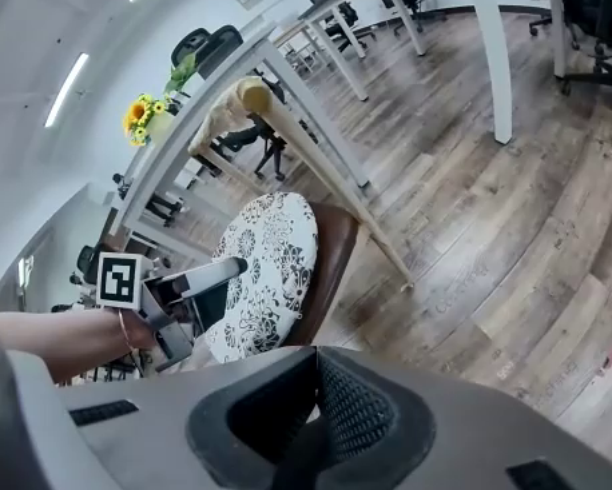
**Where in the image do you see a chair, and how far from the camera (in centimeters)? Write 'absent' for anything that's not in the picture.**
[336, 259], 34.5 cm

